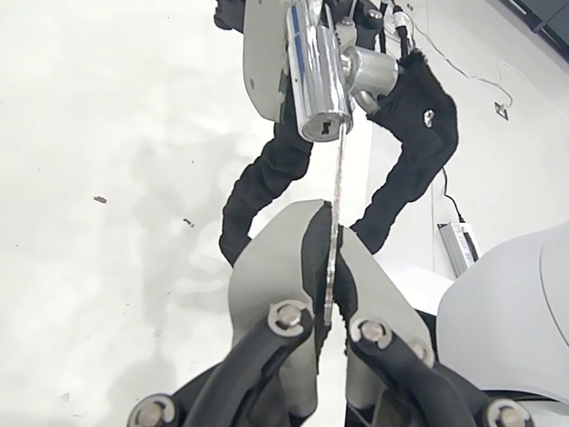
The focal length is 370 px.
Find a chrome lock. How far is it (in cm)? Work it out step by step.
Position in the image: (318, 68)
Opposite edges: (288, 73), (340, 63)
Apparent size = sqrt((340 - 288)**2 + (73 - 63)**2) = 53 px
True size ~ 1.9 cm
Depth = focal length * true size / apparent size = 370 * 1.9 / 53 = 13.3 cm
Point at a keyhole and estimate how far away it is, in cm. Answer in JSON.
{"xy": [326, 129], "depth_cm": 12.9}
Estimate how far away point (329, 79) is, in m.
0.12
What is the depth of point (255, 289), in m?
0.10
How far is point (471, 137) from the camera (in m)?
2.12
